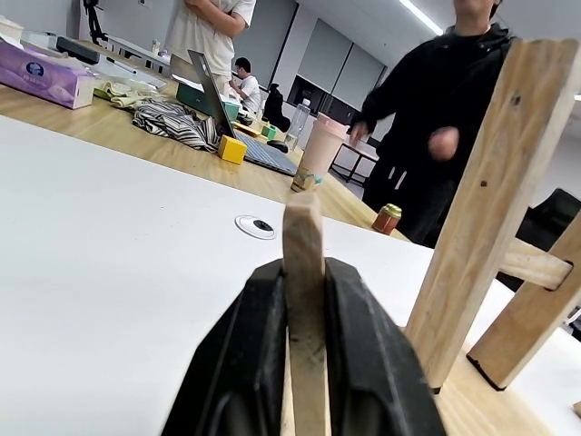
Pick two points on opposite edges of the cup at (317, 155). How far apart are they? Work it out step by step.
Actual size ≈ 7.4 cm
Endpoints: (304, 151), (332, 161)
Apparent size = √((332 − 304)² + (161 − 151)²) = 30 px
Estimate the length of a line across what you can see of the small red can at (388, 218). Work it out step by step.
Actual size ≈ 5.3 cm
Endpoints: (378, 213), (397, 224)
Apparent size = √((397 − 378)² + (224 − 213)²) = 22 px
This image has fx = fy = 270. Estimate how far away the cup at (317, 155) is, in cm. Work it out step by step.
Depth = focal length × actual size ÷ apparent size = 270 × 7.4 ÷ 30 = 66.6 cm
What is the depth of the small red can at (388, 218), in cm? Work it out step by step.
Depth = focal length × actual size ÷ apparent size = 270 × 5.3 ÷ 22 = 65.0 cm
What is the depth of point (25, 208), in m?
0.23
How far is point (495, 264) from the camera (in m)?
0.17
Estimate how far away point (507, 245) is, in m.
0.17
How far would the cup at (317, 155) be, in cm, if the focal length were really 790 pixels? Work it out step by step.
Depth = focal length × actual size ÷ apparent size = 790 × 7.4 ÷ 30 = 194.9 cm
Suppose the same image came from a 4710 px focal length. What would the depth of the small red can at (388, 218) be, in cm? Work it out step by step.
Depth = focal length × actual size ÷ apparent size = 4710 × 5.3 ÷ 22 = 1134.7 cm
